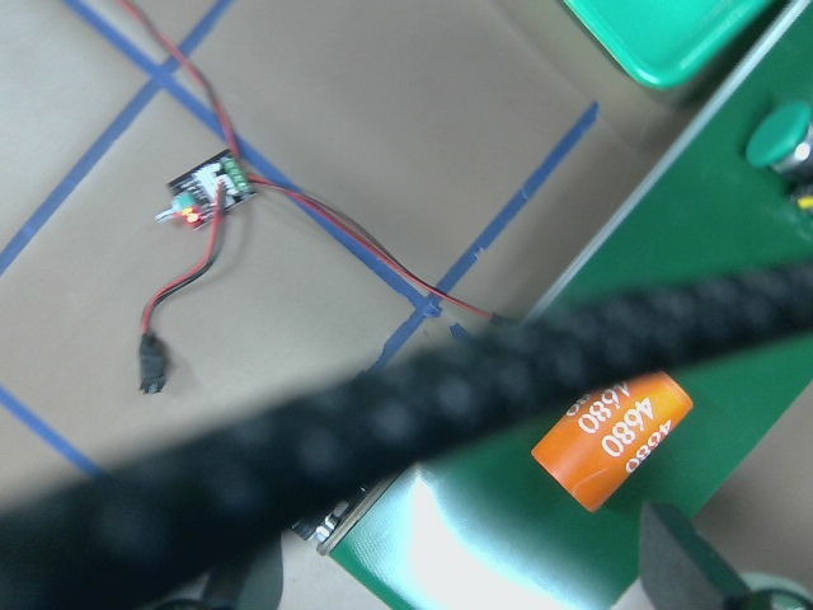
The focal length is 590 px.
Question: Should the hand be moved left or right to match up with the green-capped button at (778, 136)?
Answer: right

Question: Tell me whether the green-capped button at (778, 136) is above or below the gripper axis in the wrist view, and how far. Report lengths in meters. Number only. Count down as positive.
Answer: -0.133

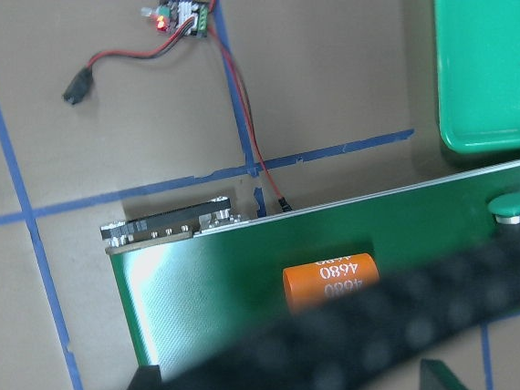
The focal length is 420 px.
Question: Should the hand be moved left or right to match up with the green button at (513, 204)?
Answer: right

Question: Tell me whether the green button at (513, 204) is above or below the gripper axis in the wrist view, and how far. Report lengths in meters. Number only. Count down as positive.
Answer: -0.044

